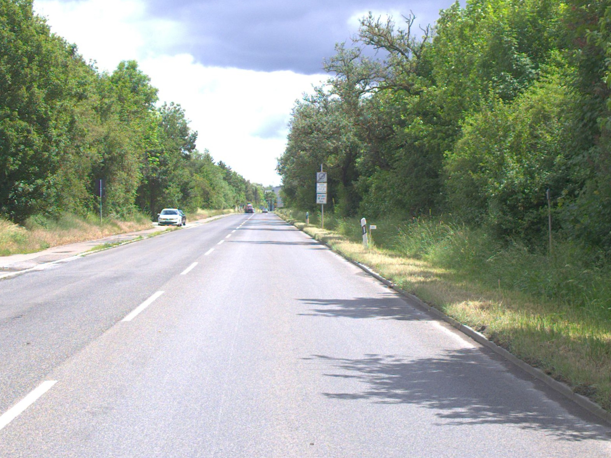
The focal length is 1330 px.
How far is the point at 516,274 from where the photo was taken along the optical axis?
24226mm

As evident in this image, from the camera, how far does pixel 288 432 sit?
9061 millimetres

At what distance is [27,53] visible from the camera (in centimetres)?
5256

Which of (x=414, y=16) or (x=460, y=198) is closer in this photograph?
(x=460, y=198)

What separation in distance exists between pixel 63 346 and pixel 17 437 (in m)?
6.03

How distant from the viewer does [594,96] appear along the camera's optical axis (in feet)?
89.0

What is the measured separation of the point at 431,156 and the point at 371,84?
679cm

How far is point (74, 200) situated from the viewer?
63357 mm

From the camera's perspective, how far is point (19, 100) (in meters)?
52.7

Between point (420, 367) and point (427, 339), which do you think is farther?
point (427, 339)

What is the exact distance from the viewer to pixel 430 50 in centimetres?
5479

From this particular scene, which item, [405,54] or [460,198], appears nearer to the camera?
[460,198]

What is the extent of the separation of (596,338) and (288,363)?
360cm

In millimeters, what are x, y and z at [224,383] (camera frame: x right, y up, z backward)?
(-709, -1338, -11614)

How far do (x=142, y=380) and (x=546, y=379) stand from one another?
141 inches

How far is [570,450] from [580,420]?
4.15ft

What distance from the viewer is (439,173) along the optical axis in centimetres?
5389

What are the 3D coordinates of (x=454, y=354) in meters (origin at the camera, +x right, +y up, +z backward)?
(1.56, -1.31, -14.04)

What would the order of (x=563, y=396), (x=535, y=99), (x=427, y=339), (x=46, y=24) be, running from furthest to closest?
(x=46, y=24) → (x=535, y=99) → (x=427, y=339) → (x=563, y=396)

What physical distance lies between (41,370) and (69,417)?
2919 mm

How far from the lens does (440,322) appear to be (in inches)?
708

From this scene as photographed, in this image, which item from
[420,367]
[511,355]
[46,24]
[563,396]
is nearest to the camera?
[563,396]

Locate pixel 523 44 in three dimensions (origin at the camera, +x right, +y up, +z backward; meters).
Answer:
(6.06, 5.10, -37.19)
